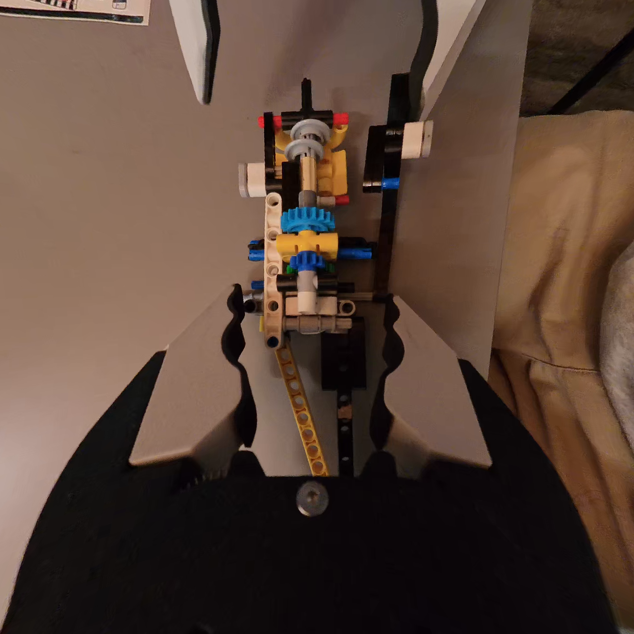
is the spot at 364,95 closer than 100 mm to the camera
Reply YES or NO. NO.
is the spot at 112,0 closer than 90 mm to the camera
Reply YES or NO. NO.
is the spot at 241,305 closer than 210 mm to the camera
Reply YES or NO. YES.
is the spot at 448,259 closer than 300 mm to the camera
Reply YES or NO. YES.
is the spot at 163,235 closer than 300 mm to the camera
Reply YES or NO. YES.
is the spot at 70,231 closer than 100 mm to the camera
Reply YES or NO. NO.
